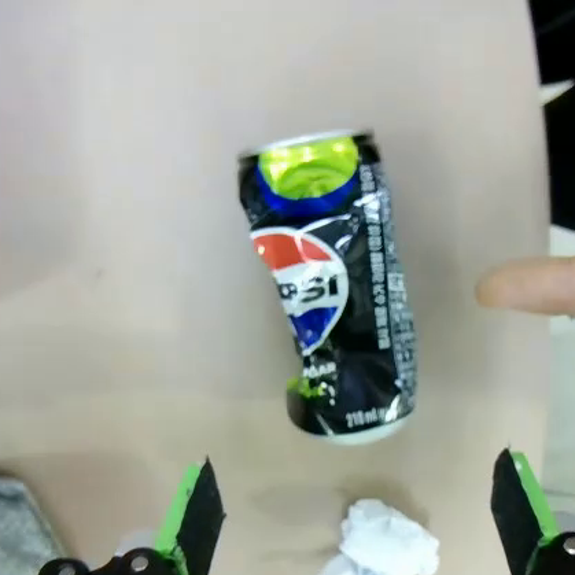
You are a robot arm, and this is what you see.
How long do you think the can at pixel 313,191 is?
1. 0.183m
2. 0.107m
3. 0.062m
2
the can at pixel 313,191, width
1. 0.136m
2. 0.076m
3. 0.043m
3
